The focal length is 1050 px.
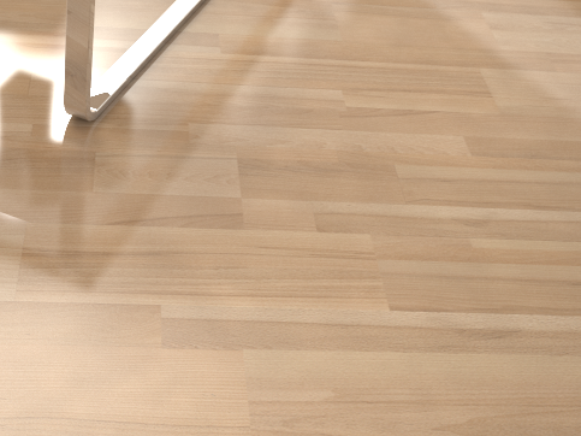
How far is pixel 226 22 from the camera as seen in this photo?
1.28m

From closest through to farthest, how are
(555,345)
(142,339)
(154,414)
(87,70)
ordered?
(154,414), (142,339), (555,345), (87,70)

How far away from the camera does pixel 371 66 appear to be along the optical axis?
124 centimetres

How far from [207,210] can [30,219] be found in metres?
0.16

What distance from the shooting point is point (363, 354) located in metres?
0.90

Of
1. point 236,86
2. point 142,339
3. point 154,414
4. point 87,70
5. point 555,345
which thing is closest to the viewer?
point 154,414

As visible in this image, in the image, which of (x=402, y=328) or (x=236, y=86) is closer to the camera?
(x=402, y=328)

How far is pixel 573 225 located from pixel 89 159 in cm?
48

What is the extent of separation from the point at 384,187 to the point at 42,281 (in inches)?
13.9

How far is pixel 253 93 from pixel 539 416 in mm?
470

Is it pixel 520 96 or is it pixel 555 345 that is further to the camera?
pixel 520 96

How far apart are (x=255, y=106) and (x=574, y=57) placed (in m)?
0.44

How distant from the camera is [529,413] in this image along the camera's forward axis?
877 millimetres

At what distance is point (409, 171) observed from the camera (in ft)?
3.60

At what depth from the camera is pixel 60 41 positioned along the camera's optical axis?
3.92 ft

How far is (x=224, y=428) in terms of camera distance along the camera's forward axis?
823 millimetres

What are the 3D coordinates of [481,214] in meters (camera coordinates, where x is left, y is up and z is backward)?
(-0.19, 0.00, -1.06)

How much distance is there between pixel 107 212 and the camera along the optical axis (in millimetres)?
984

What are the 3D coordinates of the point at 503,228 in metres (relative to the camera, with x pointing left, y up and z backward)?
(-0.20, -0.01, -1.05)

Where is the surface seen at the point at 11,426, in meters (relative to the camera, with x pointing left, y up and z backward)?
(0.20, -0.15, -0.80)

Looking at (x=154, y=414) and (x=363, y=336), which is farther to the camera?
(x=363, y=336)

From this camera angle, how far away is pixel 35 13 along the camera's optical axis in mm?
1233

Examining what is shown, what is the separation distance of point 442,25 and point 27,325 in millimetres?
707
